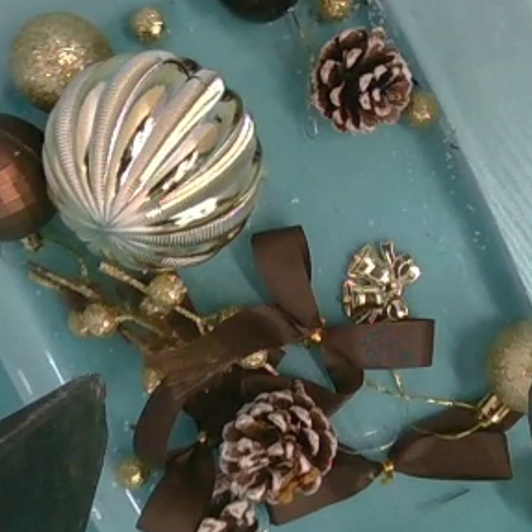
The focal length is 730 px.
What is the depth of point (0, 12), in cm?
25.1
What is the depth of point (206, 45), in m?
0.292
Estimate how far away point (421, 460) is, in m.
0.310
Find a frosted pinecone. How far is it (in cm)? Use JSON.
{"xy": [278, 443], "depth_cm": 27.4}
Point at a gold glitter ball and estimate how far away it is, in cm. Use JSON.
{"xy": [56, 45], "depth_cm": 25.8}
